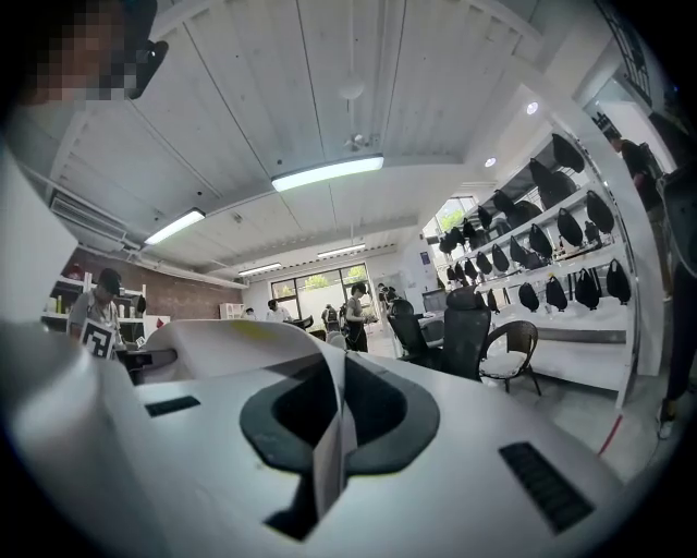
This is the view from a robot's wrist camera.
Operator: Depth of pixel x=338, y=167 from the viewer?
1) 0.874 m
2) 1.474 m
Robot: 2) 1.474 m
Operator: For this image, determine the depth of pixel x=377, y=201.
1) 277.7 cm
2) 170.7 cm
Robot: 1) 277.7 cm
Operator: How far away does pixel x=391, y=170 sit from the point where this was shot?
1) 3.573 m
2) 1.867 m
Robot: 2) 1.867 m
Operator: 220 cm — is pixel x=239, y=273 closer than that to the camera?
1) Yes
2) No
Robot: 2) No
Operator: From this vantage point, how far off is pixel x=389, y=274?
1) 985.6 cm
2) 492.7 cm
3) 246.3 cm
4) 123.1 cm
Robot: 2) 492.7 cm
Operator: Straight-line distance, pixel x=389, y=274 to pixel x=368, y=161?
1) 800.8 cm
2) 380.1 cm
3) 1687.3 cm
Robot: 2) 380.1 cm
